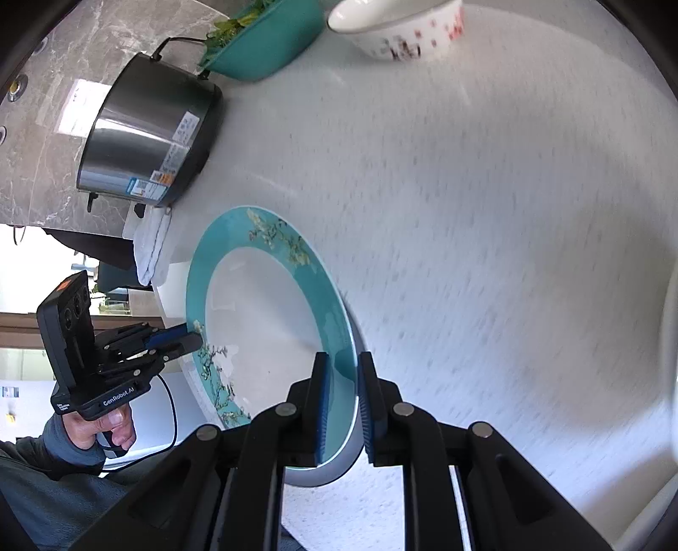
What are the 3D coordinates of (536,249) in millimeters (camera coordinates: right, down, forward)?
(109, -25, 113)

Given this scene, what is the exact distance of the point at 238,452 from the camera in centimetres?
6.4

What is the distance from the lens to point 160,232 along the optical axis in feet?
1.31

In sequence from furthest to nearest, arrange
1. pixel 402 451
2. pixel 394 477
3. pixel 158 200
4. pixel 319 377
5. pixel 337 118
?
pixel 158 200
pixel 337 118
pixel 394 477
pixel 319 377
pixel 402 451

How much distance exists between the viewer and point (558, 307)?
0.10 metres

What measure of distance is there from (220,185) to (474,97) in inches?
11.80

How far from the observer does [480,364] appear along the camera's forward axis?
128 millimetres

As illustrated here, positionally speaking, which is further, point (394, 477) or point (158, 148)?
point (158, 148)

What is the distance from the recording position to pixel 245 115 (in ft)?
0.92

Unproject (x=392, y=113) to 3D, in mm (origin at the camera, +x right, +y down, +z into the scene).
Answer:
(41, -140, 164)

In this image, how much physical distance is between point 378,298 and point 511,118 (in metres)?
0.16

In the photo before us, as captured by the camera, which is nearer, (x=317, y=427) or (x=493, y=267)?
(x=317, y=427)

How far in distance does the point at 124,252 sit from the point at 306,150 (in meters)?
0.52

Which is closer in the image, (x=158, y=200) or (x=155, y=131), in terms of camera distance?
(x=155, y=131)

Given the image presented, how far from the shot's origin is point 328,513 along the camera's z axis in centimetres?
17.9

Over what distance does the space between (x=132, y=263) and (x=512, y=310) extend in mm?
670

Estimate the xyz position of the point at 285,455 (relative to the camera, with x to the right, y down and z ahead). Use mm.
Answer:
(-16, 47, 64)

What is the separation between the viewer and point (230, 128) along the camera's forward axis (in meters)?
0.30

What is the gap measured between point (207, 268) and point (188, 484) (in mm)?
196

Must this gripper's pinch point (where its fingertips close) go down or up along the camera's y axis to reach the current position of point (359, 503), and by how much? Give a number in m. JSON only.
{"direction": "down", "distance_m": 0.136}

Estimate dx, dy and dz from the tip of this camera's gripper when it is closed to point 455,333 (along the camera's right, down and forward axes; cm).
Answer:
(6.5, -1.4, 0.8)

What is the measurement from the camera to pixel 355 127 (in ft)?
0.60

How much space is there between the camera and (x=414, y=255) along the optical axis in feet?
0.51

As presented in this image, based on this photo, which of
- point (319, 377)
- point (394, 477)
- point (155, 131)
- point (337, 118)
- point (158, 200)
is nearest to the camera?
point (319, 377)

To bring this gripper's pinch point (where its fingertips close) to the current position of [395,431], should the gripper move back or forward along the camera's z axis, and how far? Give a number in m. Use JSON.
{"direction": "back", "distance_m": 0.058}

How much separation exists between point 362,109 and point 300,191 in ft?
0.30

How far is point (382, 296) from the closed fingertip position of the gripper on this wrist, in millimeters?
56
